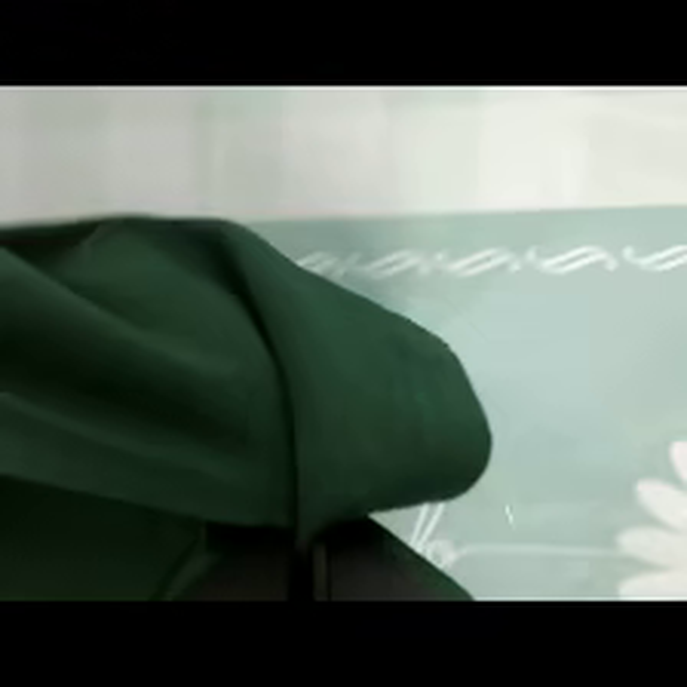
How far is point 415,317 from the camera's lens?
0.309 metres

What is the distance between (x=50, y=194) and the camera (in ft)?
1.106

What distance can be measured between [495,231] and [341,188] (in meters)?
0.069

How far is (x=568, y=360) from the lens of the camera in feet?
0.976

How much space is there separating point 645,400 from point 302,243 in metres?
0.160

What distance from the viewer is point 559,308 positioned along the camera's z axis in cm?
29.6

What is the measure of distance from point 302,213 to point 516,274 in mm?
97

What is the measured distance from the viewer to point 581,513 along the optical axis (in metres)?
0.302

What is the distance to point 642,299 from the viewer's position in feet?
0.947

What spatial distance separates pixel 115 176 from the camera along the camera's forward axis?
32.9cm

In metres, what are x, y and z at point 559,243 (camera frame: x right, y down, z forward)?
(0.109, -0.058, 0.294)

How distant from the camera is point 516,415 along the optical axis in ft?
0.997

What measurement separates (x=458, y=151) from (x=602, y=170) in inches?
2.29

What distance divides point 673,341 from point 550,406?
0.054 m

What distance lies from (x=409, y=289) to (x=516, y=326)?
0.048m

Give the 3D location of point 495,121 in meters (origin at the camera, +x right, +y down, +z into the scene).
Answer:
(0.082, -0.109, 0.293)

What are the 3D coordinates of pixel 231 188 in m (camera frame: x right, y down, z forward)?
(-0.030, -0.088, 0.319)

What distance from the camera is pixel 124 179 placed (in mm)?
329
